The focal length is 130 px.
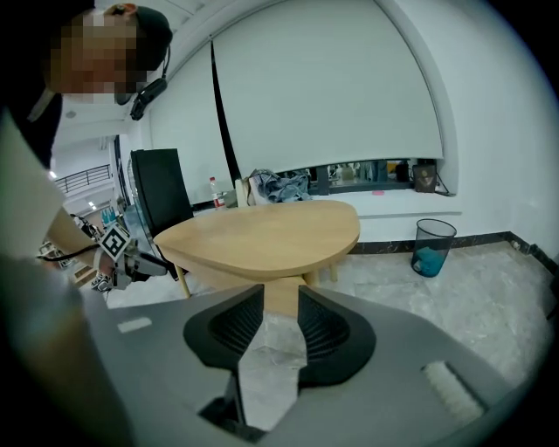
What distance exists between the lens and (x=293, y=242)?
266 millimetres

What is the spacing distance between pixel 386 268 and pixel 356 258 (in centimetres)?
19.9

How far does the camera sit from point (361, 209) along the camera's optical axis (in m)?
0.712

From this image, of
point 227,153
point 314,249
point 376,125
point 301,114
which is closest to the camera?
point 314,249

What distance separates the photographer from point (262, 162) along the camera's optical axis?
110.9 cm

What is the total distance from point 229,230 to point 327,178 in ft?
2.658

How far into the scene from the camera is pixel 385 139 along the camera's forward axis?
0.625 m

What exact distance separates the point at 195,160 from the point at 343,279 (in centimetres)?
182.7

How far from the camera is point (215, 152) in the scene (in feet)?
3.837

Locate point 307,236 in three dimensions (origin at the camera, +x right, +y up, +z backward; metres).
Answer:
(0.058, -0.036, -0.279)

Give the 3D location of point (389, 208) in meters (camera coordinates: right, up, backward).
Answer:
(0.642, 0.067, -0.638)

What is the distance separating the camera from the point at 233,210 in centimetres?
75.8

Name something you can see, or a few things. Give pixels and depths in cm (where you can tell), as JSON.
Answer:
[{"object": "black chair", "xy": [161, 195], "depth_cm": 78.5}, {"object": "table", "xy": [272, 230], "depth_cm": 34.6}, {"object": "blue bin", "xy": [431, 246]}]

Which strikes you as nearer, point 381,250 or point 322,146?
point 381,250

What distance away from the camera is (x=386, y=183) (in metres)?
0.825

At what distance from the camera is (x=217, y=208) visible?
77.9 cm

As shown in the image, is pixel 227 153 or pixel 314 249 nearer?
pixel 314 249

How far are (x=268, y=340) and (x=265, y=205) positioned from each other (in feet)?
2.089
